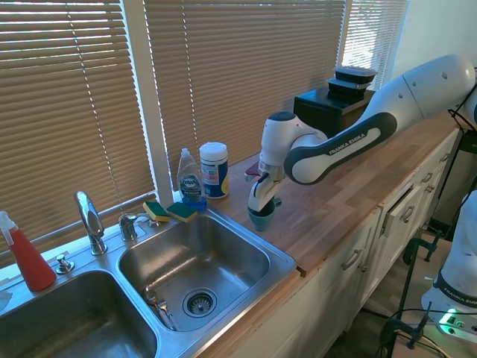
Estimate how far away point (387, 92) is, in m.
0.64
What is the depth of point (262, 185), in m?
0.82
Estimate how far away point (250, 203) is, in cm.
83.9
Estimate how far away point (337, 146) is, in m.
0.66
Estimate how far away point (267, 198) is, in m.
0.86
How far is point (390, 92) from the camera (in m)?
0.64
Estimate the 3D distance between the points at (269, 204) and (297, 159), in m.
0.27
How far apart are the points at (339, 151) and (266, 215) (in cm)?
36.4
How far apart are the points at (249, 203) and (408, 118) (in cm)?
43.6
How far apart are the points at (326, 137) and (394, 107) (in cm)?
19.0
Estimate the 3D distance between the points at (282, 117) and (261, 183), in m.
0.18
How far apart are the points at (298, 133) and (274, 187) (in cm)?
19.0
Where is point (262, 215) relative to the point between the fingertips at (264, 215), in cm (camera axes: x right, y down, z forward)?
-0.8, -0.3, -0.8
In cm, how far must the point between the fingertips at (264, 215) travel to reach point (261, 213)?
1.7
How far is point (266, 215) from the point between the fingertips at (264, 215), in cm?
1.7
